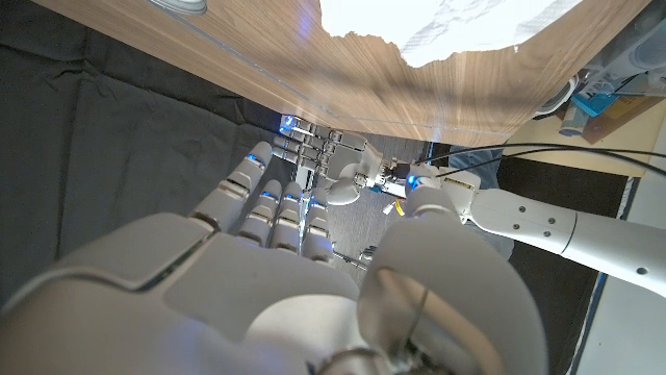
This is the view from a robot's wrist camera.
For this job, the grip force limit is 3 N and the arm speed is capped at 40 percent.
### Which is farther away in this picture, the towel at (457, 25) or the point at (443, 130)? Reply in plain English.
Looks like the point at (443, 130).

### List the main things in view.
Two pale robotic hands, a robot arm, a wood-grain surface, a white crumpled item, dark cloth, black cables and some clear and blue plastic items are in view.

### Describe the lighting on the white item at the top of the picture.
It is overexposed, so most of its surface detail is washed out to bright white.

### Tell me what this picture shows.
A wrist camera looks along a pale robotic hand towards a second robotic hand and arm, beside a wood-grain surface with a crumpled white item on it.

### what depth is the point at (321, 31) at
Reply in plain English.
I'd estimate 27.5 cm.

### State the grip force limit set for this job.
The grip force limit is 3 N.

